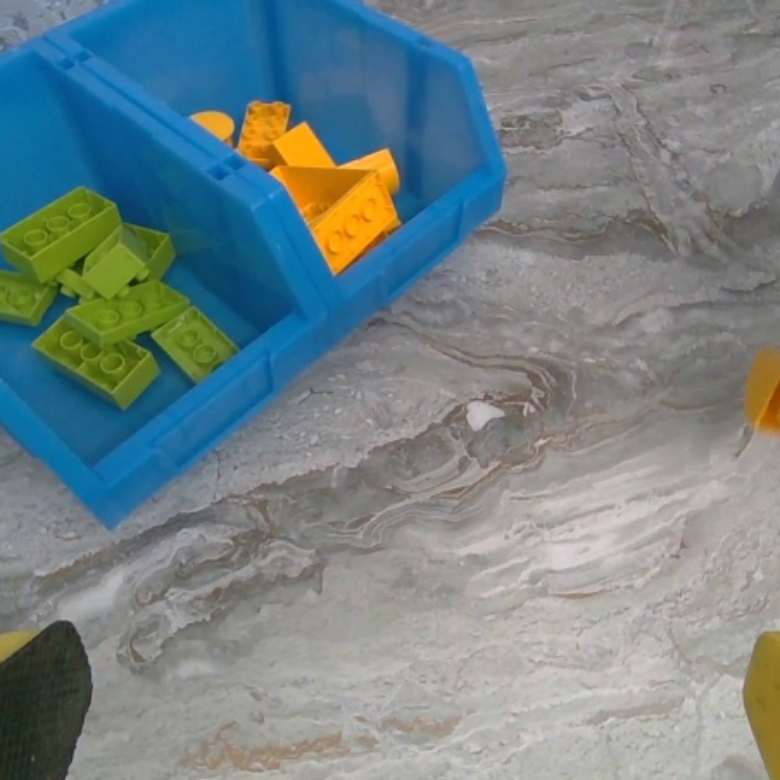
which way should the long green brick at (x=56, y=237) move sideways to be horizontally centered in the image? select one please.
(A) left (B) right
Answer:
B
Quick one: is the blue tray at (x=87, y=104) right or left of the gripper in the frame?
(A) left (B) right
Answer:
A
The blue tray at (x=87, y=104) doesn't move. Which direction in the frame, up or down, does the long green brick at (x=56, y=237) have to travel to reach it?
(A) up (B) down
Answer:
A
